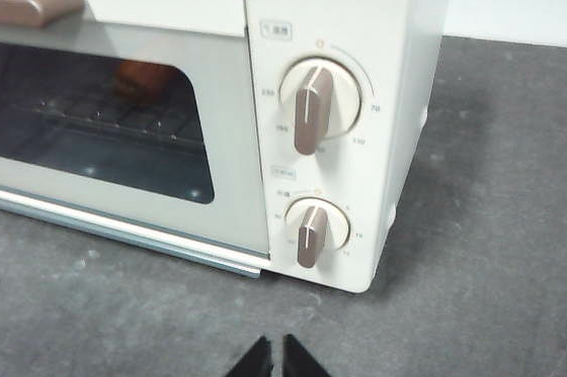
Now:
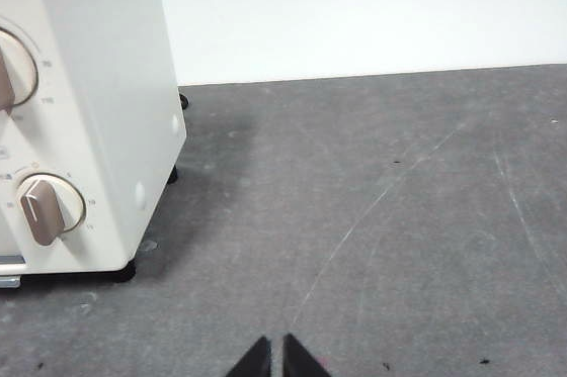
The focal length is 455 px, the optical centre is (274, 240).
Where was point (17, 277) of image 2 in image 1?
[258, 270]
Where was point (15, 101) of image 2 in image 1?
[326, 135]
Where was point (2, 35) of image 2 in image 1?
[341, 74]
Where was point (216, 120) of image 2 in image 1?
[445, 91]
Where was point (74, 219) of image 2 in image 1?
[334, 244]
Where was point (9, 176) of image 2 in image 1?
[288, 194]
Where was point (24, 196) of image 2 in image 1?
[304, 226]
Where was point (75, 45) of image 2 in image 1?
[406, 86]
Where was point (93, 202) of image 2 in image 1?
[360, 236]
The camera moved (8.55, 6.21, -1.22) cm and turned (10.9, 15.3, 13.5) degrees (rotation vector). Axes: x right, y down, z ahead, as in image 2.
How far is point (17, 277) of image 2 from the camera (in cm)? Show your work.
Match in image 1: (258, 270)
Lens distortion: small
Corrected for the turn = (258, 270) rotated by (-10.9, -15.3, -13.5) degrees = (149, 381)
Parallax in x = 149 − 17 = 132 px
Pixels from centre = 149 − 274 = -125 px
Depth = (focal length × move right − pixels from centre × move ahead) ÷ parallax = (455 × 8.55 − (-125) × (-1.22)) ÷ 132 = (3890.25 − 152.5) ÷ 132 = 3737.75 ÷ 132 = 28.3 cm
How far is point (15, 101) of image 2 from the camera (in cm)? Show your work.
Match in image 1: (326, 135)
Lens distortion: small
Corrected for the turn = (326, 135) rotated by (-10.9, -15.3, -13.5) degrees = (189, 228)
Parallax in x = 189 − 15 = 174 px
Pixels from centre = 189 − 274 = -85 px
Depth = (focal length × move right − pixels from centre × move ahead) ÷ parallax = (455 × 8.55 − (-85) × (-1.22)) ÷ 174 = (3890.25 − 103.7) ÷ 174 = 3786.55 ÷ 174 = 21.8 cm
